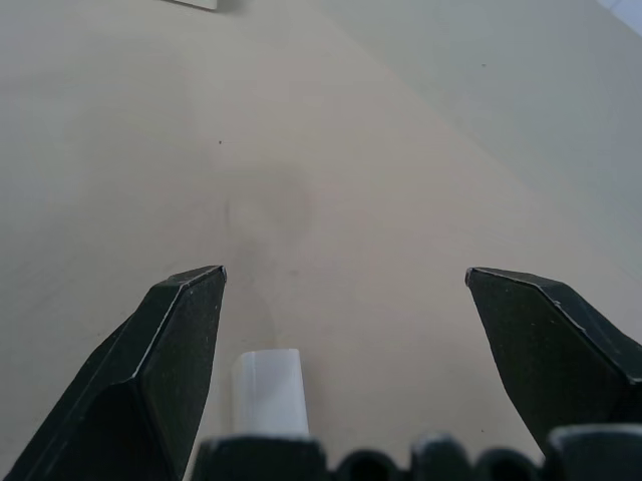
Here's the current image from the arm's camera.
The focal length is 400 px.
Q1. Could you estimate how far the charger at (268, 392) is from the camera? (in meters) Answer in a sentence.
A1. The charger at (268, 392) is at a depth of 0.131m.

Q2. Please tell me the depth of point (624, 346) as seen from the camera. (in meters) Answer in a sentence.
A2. Point (624, 346) has a depth from the camera of 0.062m.

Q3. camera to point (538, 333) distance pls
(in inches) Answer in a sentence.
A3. The depth of point (538, 333) is 2.9in.

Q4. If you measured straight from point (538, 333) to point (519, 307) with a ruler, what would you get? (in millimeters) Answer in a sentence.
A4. The vector from point (538, 333) to point (519, 307) has a length of 7mm.

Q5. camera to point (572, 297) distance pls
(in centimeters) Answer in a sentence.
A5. Looking through the camera, point (572, 297) is about 7.1cm away.

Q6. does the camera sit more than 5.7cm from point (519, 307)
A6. yes

